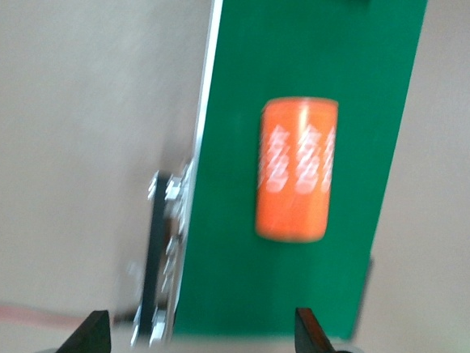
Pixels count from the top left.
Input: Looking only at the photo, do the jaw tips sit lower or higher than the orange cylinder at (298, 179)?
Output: lower
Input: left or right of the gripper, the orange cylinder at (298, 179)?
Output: right
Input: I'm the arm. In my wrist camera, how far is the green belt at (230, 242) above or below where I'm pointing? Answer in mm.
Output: 25 mm up
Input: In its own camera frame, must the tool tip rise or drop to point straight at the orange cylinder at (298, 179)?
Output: up
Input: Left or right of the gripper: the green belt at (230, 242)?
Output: right
